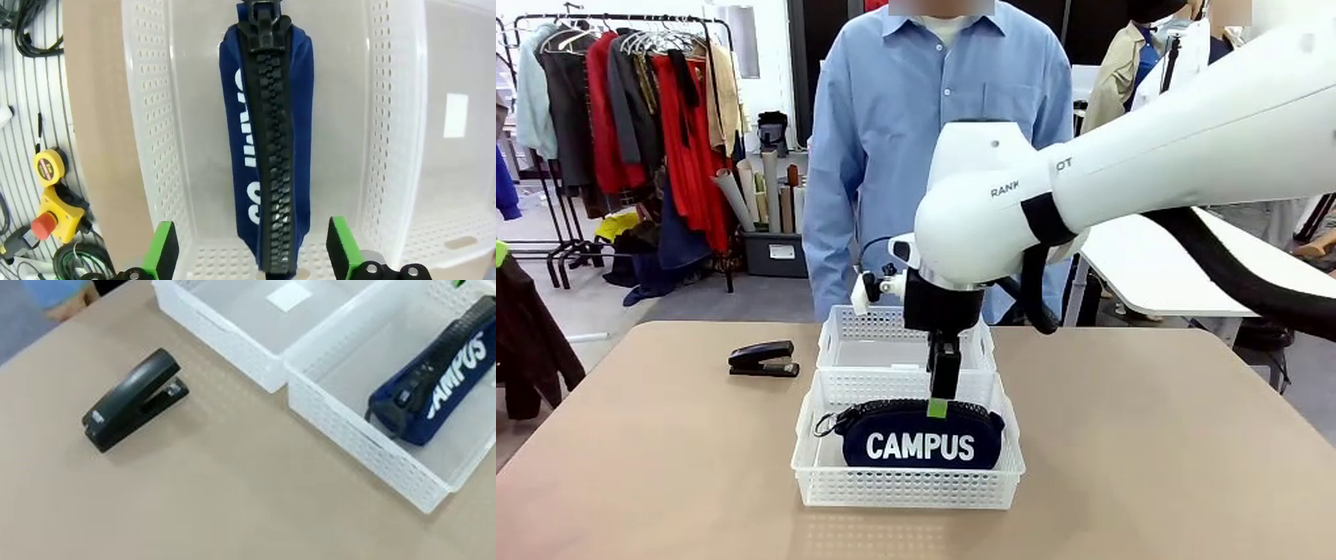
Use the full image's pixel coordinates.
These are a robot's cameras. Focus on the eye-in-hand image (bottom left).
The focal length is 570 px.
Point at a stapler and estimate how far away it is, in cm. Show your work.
Position in the image: (135, 400)
Edges: (84, 434), (179, 366)
Size in pixels = sqrt((179 - 84)^2 + (434 - 366)^2) = 117 px
Real size: about 11.9 cm
Depth = focal length * real size / size in pixels = 570 * 11.9 / 117 = 58.0 cm
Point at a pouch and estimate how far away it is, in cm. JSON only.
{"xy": [441, 372], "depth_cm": 55.7}
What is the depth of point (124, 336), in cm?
66.2
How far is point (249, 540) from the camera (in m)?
0.54
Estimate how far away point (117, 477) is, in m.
0.56
